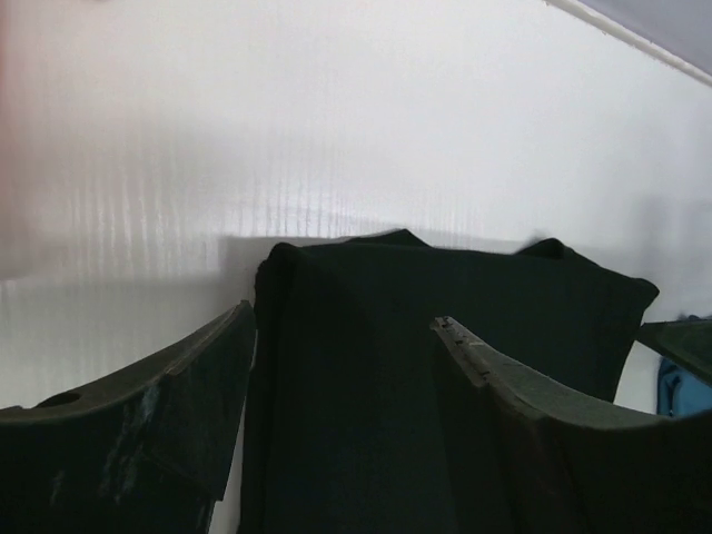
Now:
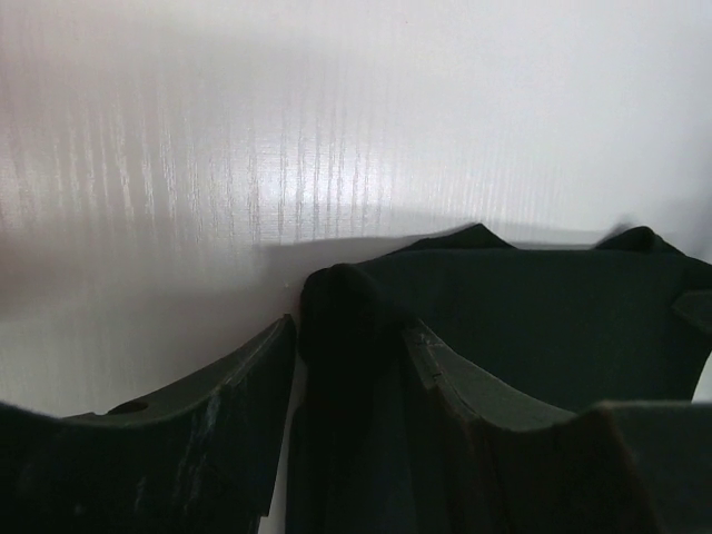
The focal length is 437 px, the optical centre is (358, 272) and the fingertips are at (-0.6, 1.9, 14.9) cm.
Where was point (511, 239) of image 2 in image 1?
[434, 243]
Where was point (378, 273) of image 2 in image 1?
[323, 260]
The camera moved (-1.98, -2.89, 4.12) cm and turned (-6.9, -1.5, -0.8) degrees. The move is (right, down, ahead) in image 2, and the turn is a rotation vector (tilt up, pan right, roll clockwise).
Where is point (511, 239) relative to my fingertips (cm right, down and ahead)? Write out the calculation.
Match in image 1: (434, 243)
Lens distortion: small
With the camera's turn undone = (434, 243) rotated by (6.9, 1.5, 0.8) degrees = (448, 190)
Shift in x = 448 - 511 = -63 px
Pixels from centre = 448 - 358 = 90 px
Depth = (focal length * move right - pixels from centre * move ahead) / shift = (437 * (-1.98) - 90 * 4.12) / (-63) = (-865.26 - 370.8) / (-63) = -1236.06 / (-63) = 19.6 cm
Right of the camera = (x - centre x) * depth / focal length = (511 - 358) * 19.6 / 437 = 6.9 cm
Down from the camera = (y - centre y) * depth / focal length = (239 - 272) * 19.6 / 437 = -1.5 cm
Offset = (right, down, depth) - fingertips = (6.9, -1.5, 19.6) - (-0.6, 1.9, 14.9) = (7.5, -3.4, 4.7) cm
Is that point where the fingertips would close? no
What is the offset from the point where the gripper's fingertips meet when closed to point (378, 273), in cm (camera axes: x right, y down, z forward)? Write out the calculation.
Match in image 1: (323, 260)
Lens distortion: small
With the camera's turn undone = (323, 260) rotated by (6.9, 1.5, 0.8) degrees = (335, 207)
Shift in y = 207 - 273 = -66 px
Pixels from centre = 207 - 272 = -65 px
Depth = (focal length * move down - pixels from centre * move ahead) / shift = (437 * (-2.89) - (-65) * 4.12) / (-66) = (-1262.93 - (-267.8)) / (-66) = -995.13 / (-66) = 15.1 cm
Right of the camera = (x - centre x) * depth / focal length = (378 - 358) * 15.1 / 437 = 0.7 cm
Down from the camera = (y - centre y) * depth / focal length = (273 - 272) * 15.1 / 437 = 0.0 cm
Offset = (right, down, depth) - fingertips = (0.7, 0.0, 15.1) - (-0.6, 1.9, 14.9) = (1.3, -1.9, 0.2) cm
Is that point where the fingertips would close? maybe
